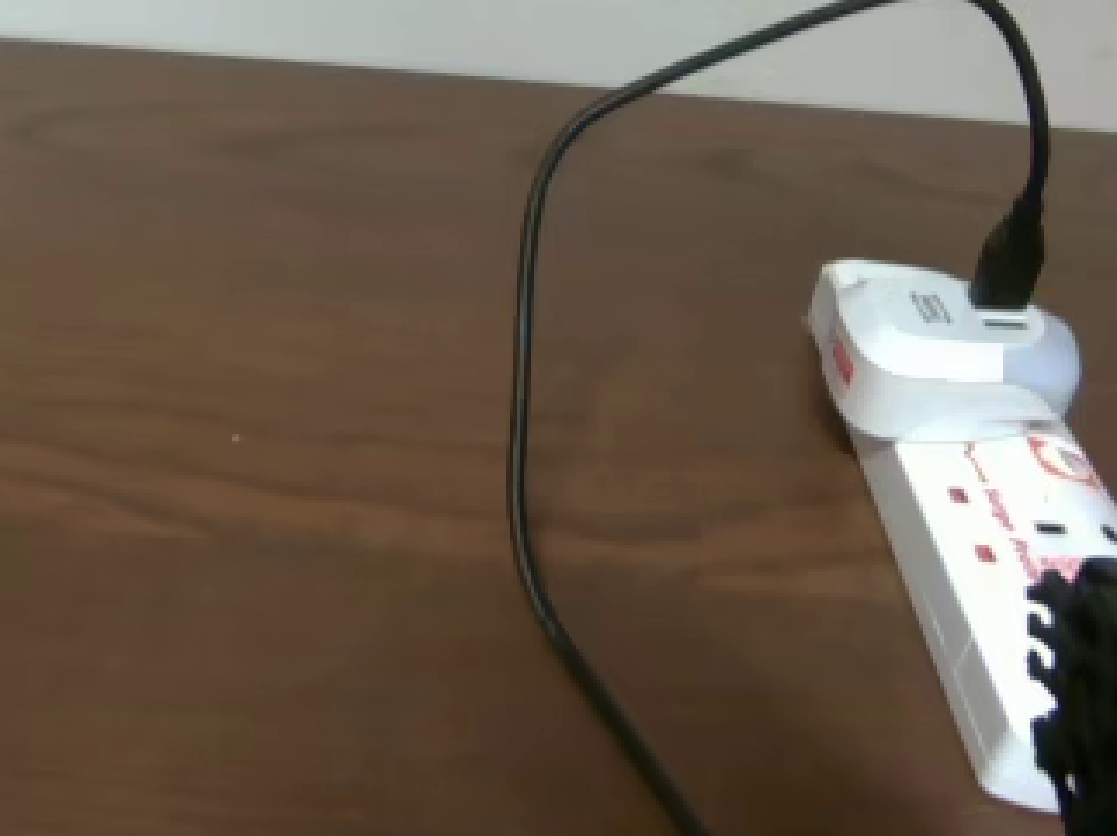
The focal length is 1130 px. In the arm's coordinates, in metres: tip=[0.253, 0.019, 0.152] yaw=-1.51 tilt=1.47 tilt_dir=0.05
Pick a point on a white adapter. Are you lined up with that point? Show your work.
White adapter: pixel (948, 376)
Going straight down, the gripper lands: below the image
Error right in the image ≈ 0.144 m
Error up in the image ≈ 0.200 m
Image right, in the arm's axes = (cos(yaw), sin(yaw)) = (cos(-1.51), sin(-1.51)) = (0.061, -0.998)
Image up, in the arm's axes = (-sin(yaw), cos(yaw)) = (0.998, 0.061)
Move = error right × image right + error up × image up = 0.144 × (0.061, -0.998) + 0.200 × (0.998, 0.061) = (0.208, -0.132) m
Goal = tip + move = (0.253, 0.019) + (0.208, -0.132) = (0.461, -0.113) m
Distance to move = √(0.208² + (-0.132)²) = 0.246 m
Lined up (within 0.02 m)? 0.246 ≥ 0.02, so no
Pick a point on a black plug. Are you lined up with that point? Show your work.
Black plug: pixel (1011, 258)
Going straight down, the gripper lands: below the image
Error right in the image ≈ 0.168 m
Error up in the image ≈ 0.230 m
Image right, in the arm's axes = (cos(yaw), sin(yaw)) = (cos(-1.51), sin(-1.51)) = (0.061, -0.998)
Image up, in the arm's axes = (-sin(yaw), cos(yaw)) = (0.998, 0.061)
Move = error right × image right + error up × image up = 0.168 × (0.061, -0.998) + 0.230 × (0.998, 0.061) = (0.240, -0.154) m
Goal = tip + move = (0.253, 0.019) + (0.240, -0.154) = (0.493, -0.135) m
Distance to move = √(0.240² + (-0.154)²) = 0.285 m
Lined up (within 0.02 m)? 0.285 ≥ 0.02, so no
